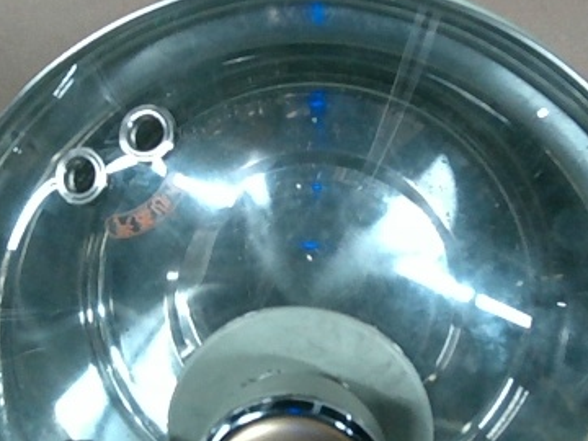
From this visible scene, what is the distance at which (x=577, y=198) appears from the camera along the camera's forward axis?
18.0cm

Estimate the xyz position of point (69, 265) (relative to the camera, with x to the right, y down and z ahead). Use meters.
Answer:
(-0.072, 0.015, 0.206)

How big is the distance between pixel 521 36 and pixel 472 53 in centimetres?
1.3

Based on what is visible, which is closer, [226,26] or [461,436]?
[226,26]

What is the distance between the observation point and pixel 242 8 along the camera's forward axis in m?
0.17

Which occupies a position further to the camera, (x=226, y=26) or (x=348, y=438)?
(x=226, y=26)

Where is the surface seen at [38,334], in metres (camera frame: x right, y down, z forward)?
(-0.083, 0.037, 0.208)

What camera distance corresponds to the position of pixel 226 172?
0.21 meters

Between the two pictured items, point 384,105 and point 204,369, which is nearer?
point 204,369

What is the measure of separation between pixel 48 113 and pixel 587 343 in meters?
0.17

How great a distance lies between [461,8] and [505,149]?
4.4 cm

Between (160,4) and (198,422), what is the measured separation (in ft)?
0.35

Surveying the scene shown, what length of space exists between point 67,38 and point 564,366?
0.27 metres

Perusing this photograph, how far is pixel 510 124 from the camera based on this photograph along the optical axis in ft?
0.60

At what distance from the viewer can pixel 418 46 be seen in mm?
177

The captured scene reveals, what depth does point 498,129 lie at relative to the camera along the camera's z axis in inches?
7.27

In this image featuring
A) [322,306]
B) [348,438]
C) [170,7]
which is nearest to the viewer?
[348,438]

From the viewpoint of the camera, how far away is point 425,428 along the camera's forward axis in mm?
152

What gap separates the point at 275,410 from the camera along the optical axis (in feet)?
0.42

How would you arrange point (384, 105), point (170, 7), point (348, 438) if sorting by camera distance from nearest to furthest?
1. point (348, 438)
2. point (170, 7)
3. point (384, 105)

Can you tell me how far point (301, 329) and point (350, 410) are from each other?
0.02 m

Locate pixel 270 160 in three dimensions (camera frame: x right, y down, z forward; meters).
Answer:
(-0.007, -0.019, 0.206)

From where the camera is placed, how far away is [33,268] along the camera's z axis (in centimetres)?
20.2
